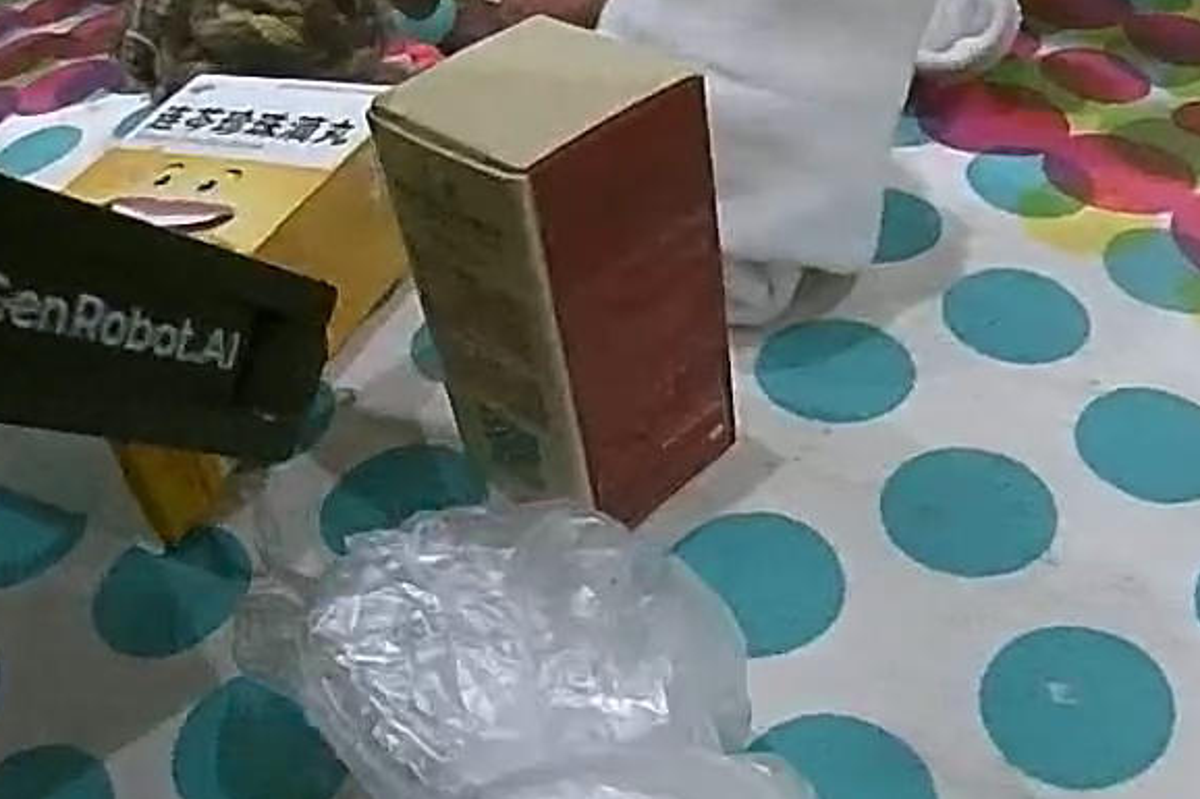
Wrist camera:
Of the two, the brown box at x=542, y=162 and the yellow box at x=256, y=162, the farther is the yellow box.
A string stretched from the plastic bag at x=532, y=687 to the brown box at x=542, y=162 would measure 5.5 centimetres.
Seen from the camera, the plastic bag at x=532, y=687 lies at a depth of 11.3 centimetres.
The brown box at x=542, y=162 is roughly 3.7 centimetres across.
